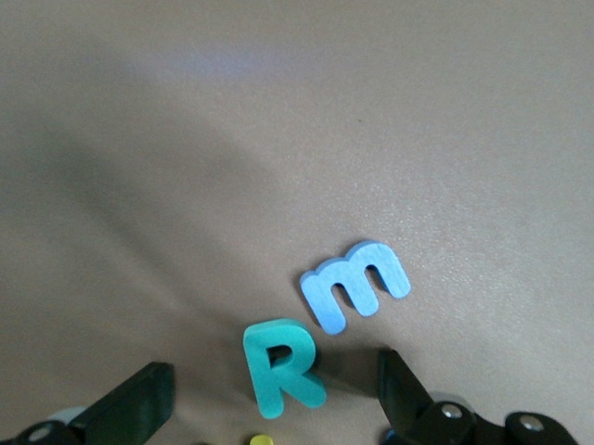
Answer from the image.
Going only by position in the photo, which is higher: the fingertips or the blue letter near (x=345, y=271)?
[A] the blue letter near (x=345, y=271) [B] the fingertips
[A] the blue letter near (x=345, y=271)
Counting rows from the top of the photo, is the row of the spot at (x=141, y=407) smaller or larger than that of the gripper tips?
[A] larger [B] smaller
[A] larger
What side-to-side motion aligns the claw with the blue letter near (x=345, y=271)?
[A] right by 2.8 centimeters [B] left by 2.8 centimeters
[A] right by 2.8 centimeters
